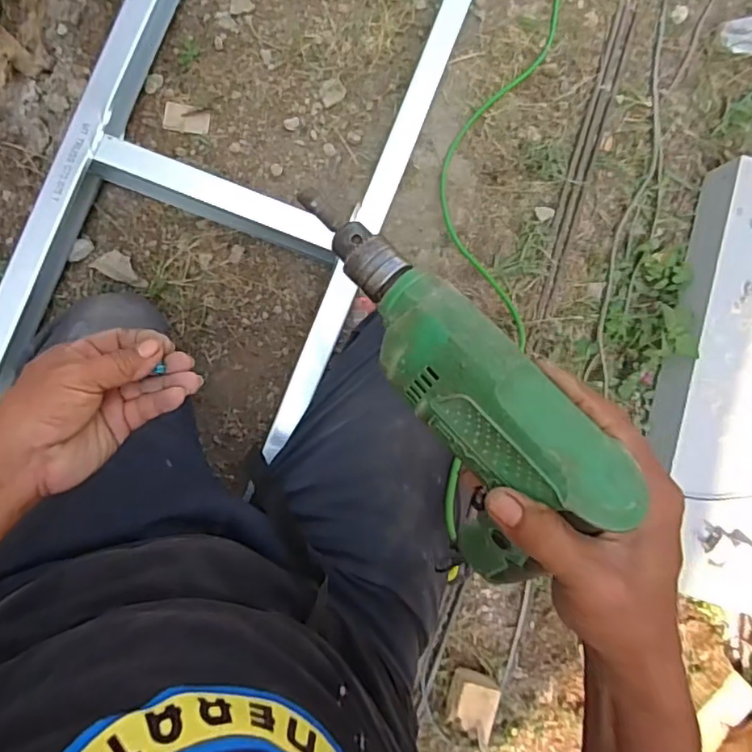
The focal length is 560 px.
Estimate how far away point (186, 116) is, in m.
0.815
